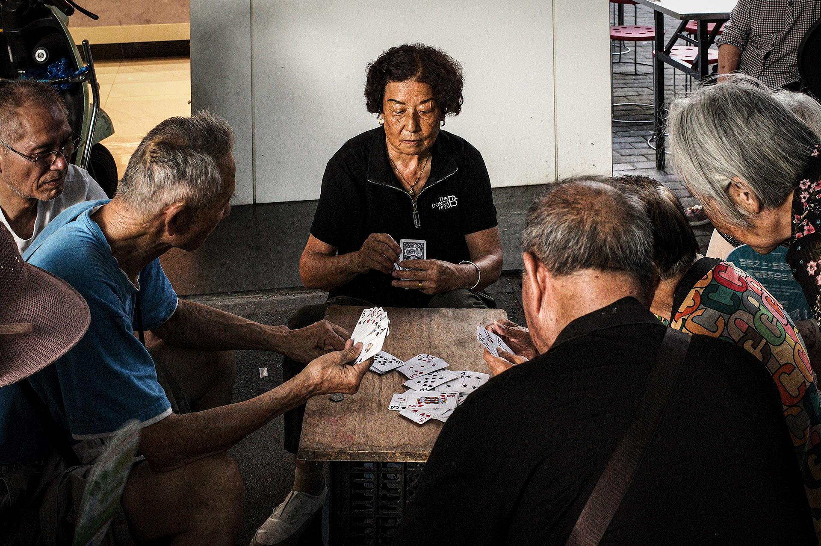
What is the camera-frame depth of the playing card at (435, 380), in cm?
230.3
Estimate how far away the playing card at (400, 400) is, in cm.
219.1
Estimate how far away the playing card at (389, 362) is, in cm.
241.2
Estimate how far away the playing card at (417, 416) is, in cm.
211.7
